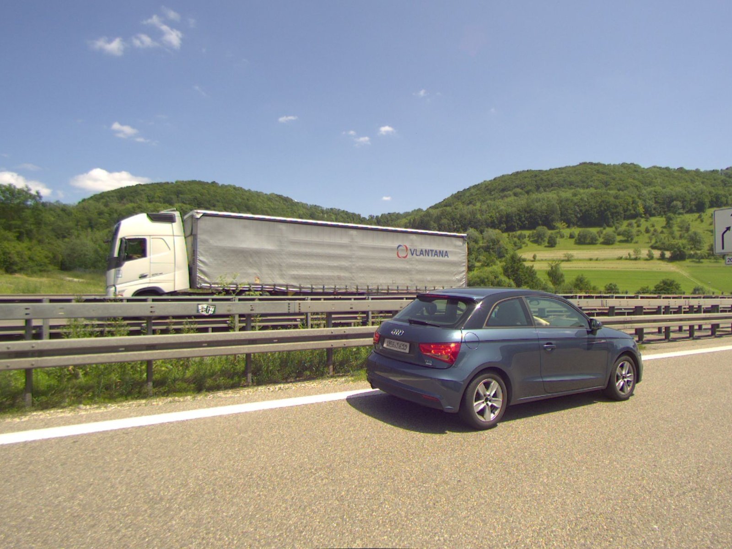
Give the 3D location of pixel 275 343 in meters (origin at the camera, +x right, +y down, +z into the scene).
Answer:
(-1.32, 0.97, 6.56)

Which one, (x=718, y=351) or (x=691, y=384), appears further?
(x=718, y=351)

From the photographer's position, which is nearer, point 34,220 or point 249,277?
point 249,277

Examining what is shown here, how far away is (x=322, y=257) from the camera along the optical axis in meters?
19.7

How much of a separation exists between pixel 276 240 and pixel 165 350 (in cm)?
1302

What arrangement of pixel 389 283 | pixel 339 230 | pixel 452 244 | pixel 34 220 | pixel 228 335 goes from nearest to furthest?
pixel 228 335, pixel 339 230, pixel 389 283, pixel 452 244, pixel 34 220

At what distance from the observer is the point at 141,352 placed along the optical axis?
18.8 ft

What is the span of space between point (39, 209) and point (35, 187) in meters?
3.39

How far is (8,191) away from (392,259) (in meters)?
58.0

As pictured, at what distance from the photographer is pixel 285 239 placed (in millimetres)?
18824

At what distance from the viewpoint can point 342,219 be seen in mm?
20170

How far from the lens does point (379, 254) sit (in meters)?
21.2

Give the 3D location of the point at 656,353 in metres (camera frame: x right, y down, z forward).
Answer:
(6.08, 1.59, 9.39)

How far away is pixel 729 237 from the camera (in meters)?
16.1

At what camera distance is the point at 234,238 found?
17.9m

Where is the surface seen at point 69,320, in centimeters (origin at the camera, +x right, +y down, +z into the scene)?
(-405, 60, 618)

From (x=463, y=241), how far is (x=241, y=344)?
1903 cm

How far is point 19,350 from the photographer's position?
5.19 meters

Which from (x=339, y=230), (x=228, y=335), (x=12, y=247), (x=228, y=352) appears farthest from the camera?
(x=12, y=247)

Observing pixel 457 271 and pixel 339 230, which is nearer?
pixel 339 230

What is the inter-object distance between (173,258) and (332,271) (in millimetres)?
6526

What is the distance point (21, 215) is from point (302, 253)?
56068mm

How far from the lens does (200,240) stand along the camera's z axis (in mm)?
17226
